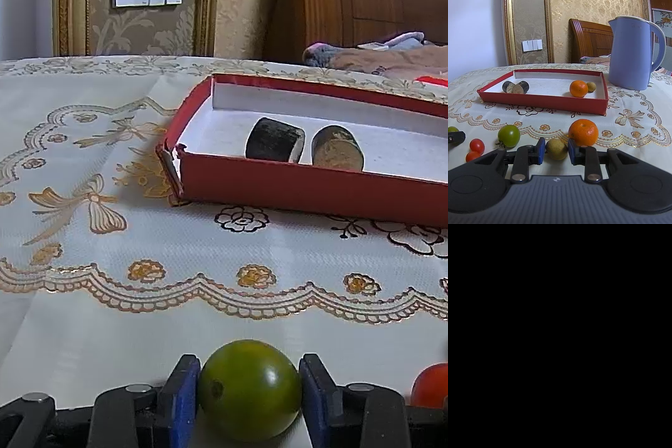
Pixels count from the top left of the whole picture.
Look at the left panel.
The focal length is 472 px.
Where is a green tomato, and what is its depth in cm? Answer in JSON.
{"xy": [249, 390], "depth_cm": 13.5}
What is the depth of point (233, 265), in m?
0.239
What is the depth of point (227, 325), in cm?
20.3
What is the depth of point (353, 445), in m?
0.101
